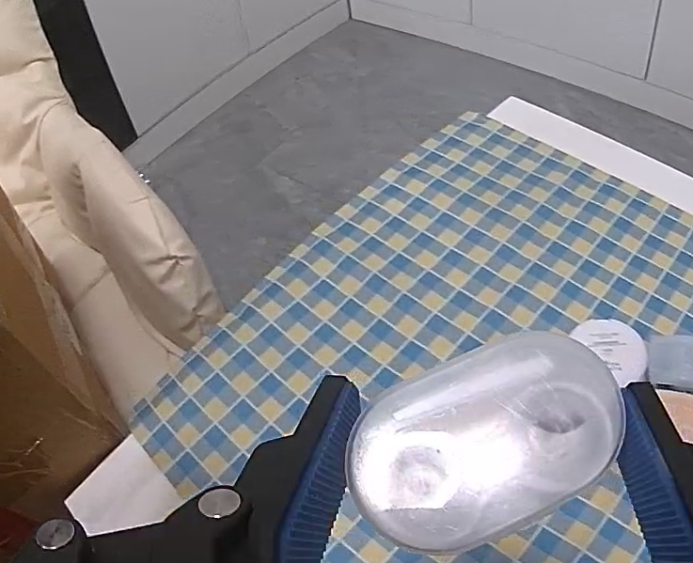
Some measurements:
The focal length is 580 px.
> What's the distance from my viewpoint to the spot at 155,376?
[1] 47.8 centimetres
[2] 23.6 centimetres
[1]
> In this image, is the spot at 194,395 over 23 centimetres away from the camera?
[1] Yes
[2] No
[1]
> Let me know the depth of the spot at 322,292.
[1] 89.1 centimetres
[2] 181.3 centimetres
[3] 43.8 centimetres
[3]
